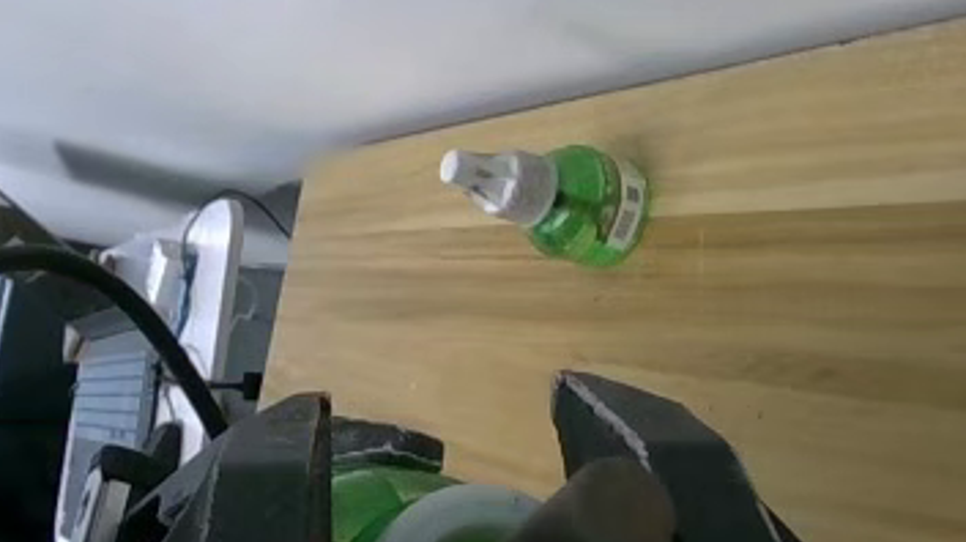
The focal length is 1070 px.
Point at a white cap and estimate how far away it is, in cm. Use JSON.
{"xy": [513, 184], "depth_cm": 39.2}
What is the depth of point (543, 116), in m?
0.473
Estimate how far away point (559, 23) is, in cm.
43.9
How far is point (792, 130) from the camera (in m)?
0.346
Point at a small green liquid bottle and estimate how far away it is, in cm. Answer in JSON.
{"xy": [581, 201], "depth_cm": 40.2}
